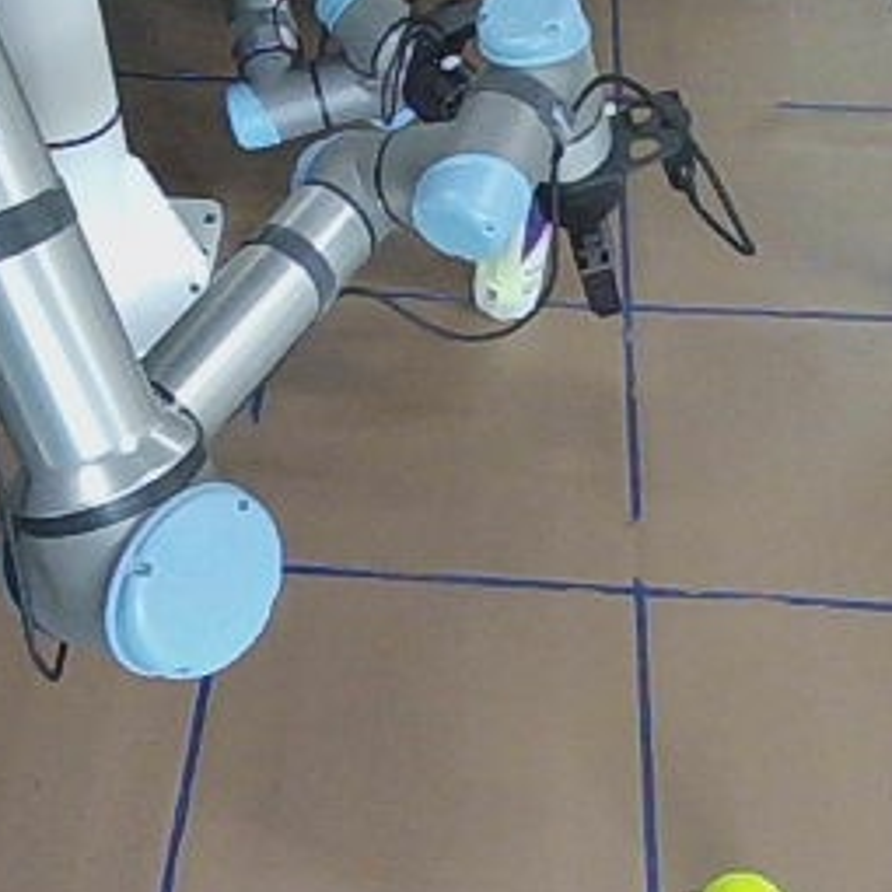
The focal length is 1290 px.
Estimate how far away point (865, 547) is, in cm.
126.3
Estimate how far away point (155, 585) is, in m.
0.707
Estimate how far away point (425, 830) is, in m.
1.090
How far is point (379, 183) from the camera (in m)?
0.963
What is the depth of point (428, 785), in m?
1.116
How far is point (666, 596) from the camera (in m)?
1.233
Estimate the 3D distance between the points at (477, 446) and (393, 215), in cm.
39.8
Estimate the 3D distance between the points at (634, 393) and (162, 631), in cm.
80.6
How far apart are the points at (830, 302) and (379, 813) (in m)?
0.819
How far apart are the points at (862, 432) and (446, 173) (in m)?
0.651
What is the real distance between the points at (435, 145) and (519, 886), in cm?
58.1
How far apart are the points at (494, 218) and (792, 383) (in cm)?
61.8
